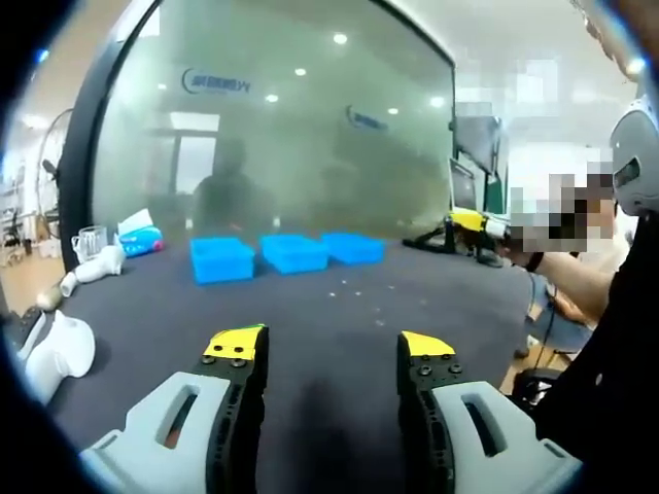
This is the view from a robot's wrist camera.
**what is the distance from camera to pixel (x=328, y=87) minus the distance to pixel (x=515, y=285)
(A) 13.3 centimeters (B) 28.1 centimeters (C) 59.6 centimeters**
B

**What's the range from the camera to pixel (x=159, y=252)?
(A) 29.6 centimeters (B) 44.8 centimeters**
B

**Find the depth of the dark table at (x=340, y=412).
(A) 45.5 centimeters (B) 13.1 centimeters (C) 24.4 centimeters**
B

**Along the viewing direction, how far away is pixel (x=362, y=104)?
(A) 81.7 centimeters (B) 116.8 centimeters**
A

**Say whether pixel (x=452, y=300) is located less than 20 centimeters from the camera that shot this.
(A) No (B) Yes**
A

